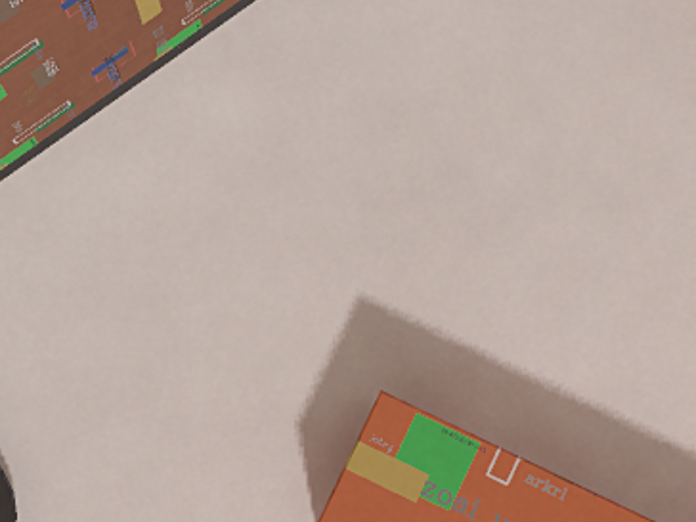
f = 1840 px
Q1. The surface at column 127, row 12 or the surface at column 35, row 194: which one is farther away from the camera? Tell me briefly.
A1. The farther one is the surface at column 35, row 194.

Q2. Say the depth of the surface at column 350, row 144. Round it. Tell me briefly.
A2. The surface at column 350, row 144 sits about 61 cm away.

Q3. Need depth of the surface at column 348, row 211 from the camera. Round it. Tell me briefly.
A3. Maybe 60 cm.

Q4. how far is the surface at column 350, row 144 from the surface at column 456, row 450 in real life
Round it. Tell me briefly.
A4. Approximately 11 cm.

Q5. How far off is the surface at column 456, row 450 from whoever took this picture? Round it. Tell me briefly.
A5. It's 55 cm away.

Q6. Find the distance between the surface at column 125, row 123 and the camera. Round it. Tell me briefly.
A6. 61 cm or so.

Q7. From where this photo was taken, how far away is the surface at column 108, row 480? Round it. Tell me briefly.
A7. Maybe 59 cm.

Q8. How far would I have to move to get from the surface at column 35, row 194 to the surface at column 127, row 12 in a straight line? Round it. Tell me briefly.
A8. approx 15 cm

